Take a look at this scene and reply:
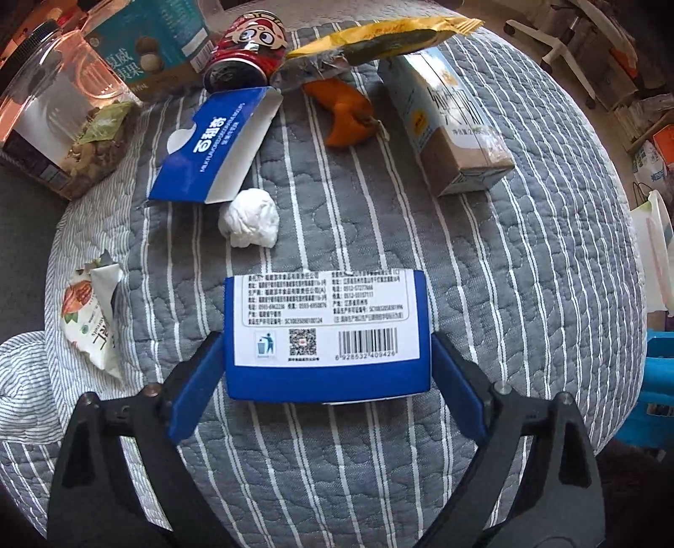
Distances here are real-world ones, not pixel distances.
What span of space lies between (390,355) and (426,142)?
11.9cm

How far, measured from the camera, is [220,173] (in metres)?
0.114

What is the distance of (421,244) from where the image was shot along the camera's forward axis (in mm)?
141

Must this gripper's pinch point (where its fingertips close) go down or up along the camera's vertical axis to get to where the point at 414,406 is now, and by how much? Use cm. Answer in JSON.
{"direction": "down", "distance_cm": 4.3}

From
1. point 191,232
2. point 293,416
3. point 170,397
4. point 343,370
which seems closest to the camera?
point 170,397

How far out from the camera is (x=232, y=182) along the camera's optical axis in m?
0.126

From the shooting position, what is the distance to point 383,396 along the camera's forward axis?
98mm

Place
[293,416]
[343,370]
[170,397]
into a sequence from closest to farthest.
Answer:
[170,397]
[343,370]
[293,416]

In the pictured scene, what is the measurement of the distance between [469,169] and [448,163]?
0.46 inches

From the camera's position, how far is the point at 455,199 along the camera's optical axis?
0.146 meters

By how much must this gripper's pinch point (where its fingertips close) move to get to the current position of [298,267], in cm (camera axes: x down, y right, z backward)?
(-3.3, -1.5, -0.9)

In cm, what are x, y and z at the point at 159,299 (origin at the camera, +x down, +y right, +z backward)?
(2.2, -10.6, -13.9)

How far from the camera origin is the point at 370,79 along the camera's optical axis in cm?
16.7

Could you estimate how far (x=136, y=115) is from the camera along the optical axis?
0.172 meters

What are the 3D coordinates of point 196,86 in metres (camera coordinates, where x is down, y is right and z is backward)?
(-0.157, -0.113, -0.167)

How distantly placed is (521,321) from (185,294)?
210 millimetres

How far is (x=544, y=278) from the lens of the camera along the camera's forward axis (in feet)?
0.432

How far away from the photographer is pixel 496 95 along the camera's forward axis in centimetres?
16.2

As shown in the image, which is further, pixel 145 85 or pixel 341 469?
pixel 145 85

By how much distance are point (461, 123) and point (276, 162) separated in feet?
0.380

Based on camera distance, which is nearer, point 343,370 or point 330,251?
point 343,370

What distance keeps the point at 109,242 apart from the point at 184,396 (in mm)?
154

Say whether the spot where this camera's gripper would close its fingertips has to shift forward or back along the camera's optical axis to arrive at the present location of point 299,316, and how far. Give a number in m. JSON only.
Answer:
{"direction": "back", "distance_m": 0.024}

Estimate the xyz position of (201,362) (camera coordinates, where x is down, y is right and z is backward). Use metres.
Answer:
(0.038, -0.049, -0.088)

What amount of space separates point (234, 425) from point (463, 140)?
0.204m

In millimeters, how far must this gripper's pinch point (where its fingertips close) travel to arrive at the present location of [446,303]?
69

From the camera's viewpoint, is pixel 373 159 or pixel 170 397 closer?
pixel 170 397
